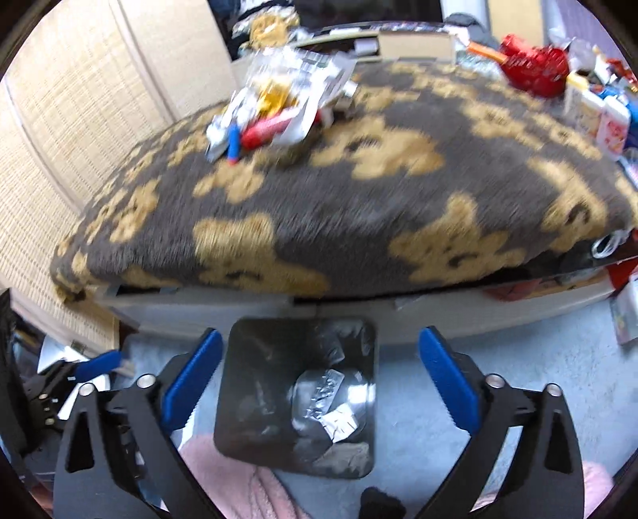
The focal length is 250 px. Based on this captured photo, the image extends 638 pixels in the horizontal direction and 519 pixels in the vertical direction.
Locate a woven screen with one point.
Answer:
(80, 132)

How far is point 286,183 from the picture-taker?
7.75 inches

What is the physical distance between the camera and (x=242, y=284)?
0.794 feet

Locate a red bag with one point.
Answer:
(534,68)

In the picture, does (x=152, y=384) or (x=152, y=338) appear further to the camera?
(x=152, y=338)

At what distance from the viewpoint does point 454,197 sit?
5.86 inches

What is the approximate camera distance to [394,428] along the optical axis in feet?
1.228

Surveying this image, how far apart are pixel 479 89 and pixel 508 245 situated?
0.325 m

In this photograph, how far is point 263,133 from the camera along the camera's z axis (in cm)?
23.9

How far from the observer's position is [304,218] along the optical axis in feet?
0.563

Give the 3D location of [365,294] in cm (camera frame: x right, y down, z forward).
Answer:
(4.7, 3.2, 24.1)

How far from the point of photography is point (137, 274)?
0.239m

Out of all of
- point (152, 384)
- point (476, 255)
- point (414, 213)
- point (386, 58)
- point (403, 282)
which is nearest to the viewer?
point (152, 384)

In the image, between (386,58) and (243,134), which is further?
(386,58)

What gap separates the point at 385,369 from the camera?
1.471ft

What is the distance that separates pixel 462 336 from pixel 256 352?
0.416 meters

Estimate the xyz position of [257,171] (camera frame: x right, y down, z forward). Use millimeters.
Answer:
(-59, -88, 221)

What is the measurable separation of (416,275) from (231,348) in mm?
245

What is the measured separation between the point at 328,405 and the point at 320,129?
0.991 ft
